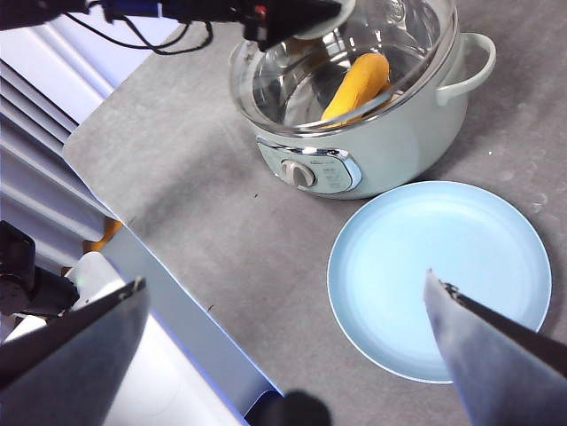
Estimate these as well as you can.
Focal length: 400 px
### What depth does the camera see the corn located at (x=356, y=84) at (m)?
Its depth is about 0.454 m.

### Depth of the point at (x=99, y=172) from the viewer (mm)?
Its depth is about 705 mm.

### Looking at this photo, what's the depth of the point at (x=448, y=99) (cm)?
Around 37.8 cm.

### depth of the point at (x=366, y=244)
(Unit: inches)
About 17.4 in.

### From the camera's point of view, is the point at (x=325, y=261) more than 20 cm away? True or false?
True

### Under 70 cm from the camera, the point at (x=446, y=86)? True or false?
True

